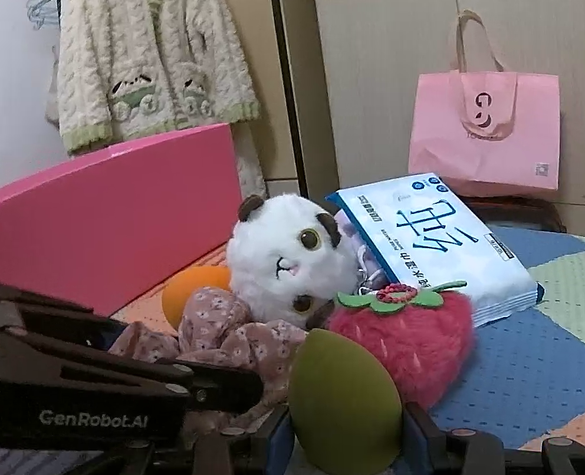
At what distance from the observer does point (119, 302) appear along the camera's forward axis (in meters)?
0.31

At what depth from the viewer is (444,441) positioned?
0.306 feet

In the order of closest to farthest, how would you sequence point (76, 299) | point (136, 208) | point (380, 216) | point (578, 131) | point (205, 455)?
point (205, 455) < point (380, 216) < point (76, 299) < point (136, 208) < point (578, 131)

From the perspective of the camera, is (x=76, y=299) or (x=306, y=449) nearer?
(x=306, y=449)

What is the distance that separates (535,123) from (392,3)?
44.7cm

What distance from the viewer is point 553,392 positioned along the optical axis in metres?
0.15

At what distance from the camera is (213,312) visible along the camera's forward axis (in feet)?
0.65

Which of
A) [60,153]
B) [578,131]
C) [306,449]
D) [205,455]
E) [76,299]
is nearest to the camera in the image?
[205,455]

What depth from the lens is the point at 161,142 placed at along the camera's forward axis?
34.5 centimetres

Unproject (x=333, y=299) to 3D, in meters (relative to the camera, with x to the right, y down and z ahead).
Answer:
(0.020, 0.030, 0.215)

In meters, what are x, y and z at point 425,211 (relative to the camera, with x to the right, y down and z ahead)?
(0.080, -0.017, 0.258)

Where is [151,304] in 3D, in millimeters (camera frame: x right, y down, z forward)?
(-104, 46, 310)

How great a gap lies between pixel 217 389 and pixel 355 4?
105.1cm

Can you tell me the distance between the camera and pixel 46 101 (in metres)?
1.41

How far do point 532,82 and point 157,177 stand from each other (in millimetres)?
778

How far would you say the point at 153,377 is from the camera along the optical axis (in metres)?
0.13

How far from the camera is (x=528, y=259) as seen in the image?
0.933 feet

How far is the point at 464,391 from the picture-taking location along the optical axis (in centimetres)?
16.6

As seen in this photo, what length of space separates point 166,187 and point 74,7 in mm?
886

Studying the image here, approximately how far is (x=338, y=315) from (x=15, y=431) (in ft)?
0.45

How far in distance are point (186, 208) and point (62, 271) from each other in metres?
0.13

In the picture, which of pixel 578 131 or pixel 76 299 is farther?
pixel 578 131

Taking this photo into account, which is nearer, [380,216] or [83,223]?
[380,216]
